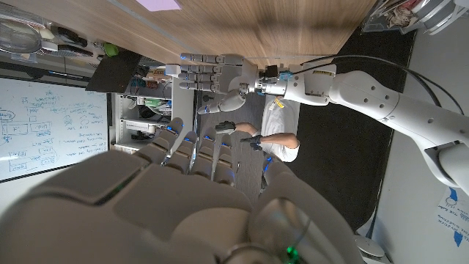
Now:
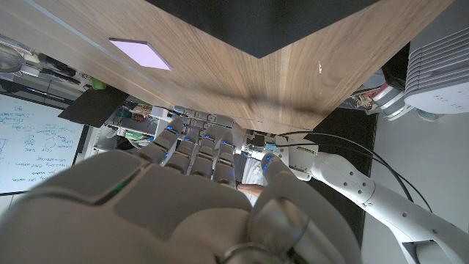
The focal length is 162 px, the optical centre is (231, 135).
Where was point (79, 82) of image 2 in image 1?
[92, 53]
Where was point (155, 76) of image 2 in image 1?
[165, 22]
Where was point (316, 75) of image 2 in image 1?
out of view
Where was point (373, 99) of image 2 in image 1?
[412, 11]
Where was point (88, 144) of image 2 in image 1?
[115, 117]
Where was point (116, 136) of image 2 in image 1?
[137, 106]
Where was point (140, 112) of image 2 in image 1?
[153, 78]
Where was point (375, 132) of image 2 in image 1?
[411, 54]
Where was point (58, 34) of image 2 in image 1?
out of view
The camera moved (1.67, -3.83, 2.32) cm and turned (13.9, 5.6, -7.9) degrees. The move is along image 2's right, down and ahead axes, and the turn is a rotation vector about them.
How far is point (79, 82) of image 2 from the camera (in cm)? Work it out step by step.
In image 1: (92, 53)
Lens distortion: small, but non-square pixels can throw off triangulation
Depth ≈ 81.0 cm
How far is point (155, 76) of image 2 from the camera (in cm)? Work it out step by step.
In image 1: (165, 22)
Lens distortion: small, but non-square pixels can throw off triangulation
Depth ≈ 39.6 cm
